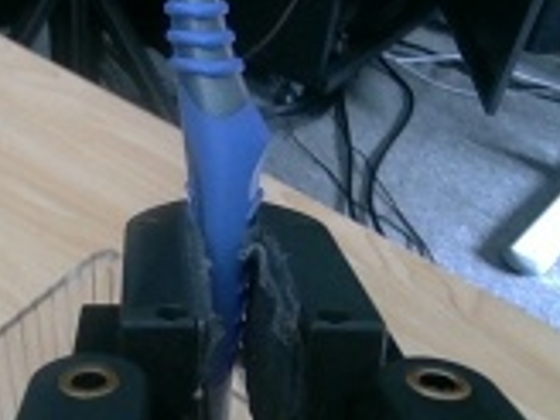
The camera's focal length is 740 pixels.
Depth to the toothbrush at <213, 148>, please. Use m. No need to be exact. 0.10 m from the camera.
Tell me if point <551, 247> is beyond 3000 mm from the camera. No.
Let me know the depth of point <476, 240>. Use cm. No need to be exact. 145 cm, roughly.
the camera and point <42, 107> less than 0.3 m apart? No.
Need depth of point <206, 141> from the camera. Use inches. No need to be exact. Close to 4 in.
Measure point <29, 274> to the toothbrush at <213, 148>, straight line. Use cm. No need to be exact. It's about 30 cm.
